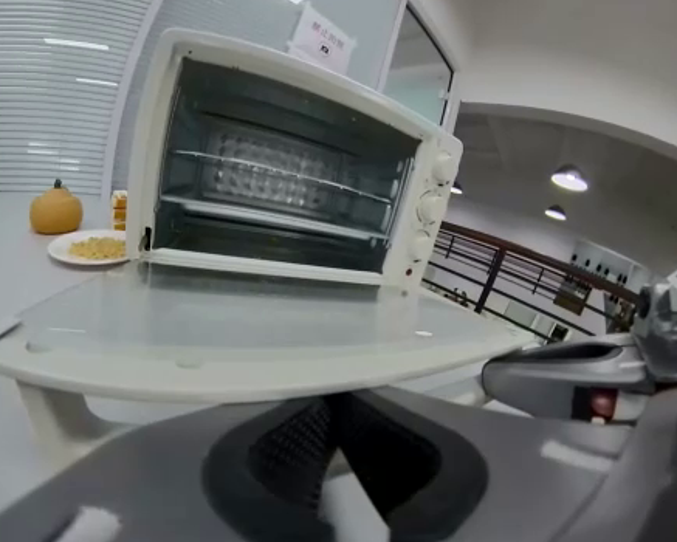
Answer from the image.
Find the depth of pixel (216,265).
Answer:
The camera is 229 mm from pixel (216,265).
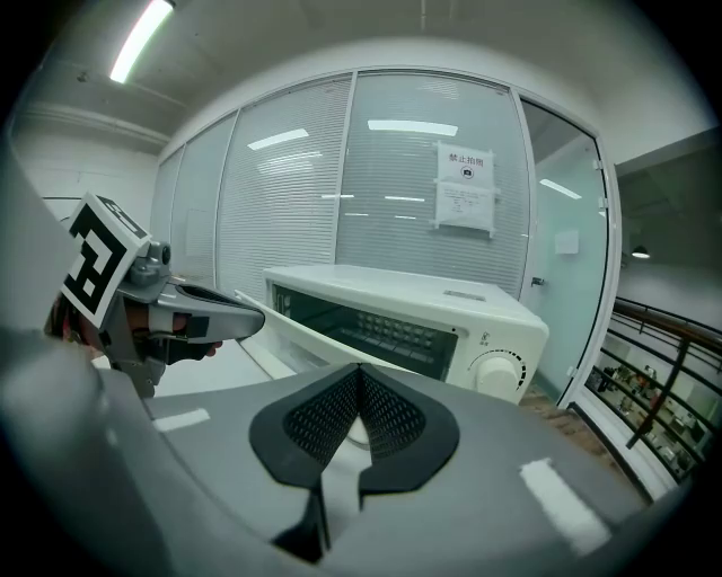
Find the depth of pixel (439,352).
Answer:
The camera is 368 mm from pixel (439,352).
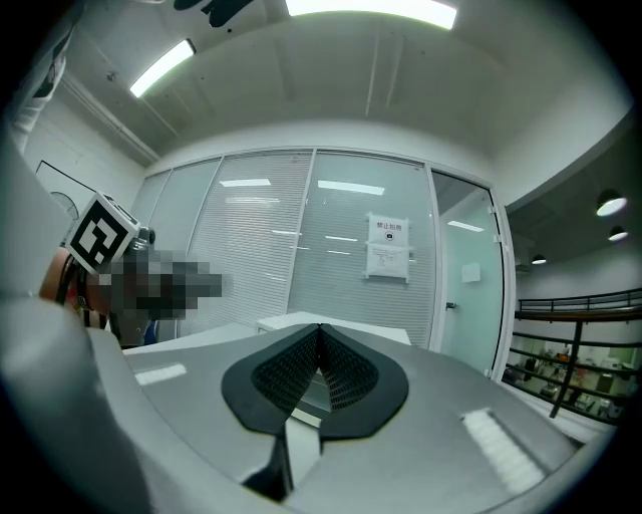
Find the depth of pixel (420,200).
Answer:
The camera is 1094 mm from pixel (420,200).
